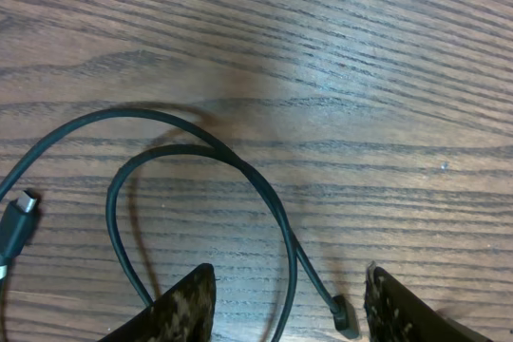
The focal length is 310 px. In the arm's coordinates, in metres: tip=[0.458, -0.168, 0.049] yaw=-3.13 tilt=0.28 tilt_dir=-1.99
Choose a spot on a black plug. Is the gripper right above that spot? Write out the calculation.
Black plug: pixel (21, 214)
Spot straight below the gripper: (278, 220)
Offset right in the picture ≈ -0.109 m
Offset up in the picture ≈ 0.008 m
Picture right, in the arm's axes = (cos(yaw), sin(yaw)) = (cos(-3.13), sin(-3.13)) = (-1.000, -0.012)
Picture up, in the arm's axes = (-sin(yaw), cos(yaw)) = (0.012, -1.000)
Move = offset right × picture right + offset up × picture up = -0.109 × (-1.000, -0.012) + 0.008 × (0.012, -1.000) = (0.109, -0.007) m
New position = tip + move = (0.458, -0.168) + (0.109, -0.007) = (0.567, -0.175) m
Distance to move = √(0.109² + (-0.007)²) = 0.109 m
Lined up (within 0.02 m)? 0.109 ≥ 0.02, so no
